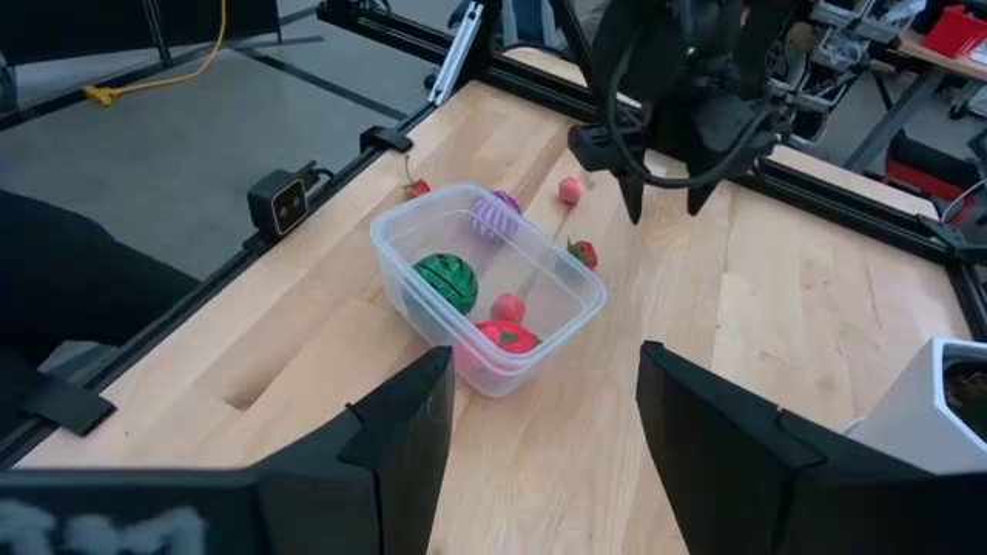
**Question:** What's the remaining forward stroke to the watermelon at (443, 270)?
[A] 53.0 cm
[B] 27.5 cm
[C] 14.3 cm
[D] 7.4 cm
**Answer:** B

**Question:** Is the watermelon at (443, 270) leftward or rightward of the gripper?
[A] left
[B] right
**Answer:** A

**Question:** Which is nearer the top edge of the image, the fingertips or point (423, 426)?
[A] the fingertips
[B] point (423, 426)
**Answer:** A

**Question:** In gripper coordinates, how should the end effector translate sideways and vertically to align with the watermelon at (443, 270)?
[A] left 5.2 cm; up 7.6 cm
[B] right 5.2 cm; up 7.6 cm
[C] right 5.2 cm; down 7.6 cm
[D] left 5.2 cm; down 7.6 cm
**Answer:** D

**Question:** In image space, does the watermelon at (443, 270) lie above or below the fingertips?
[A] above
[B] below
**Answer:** A

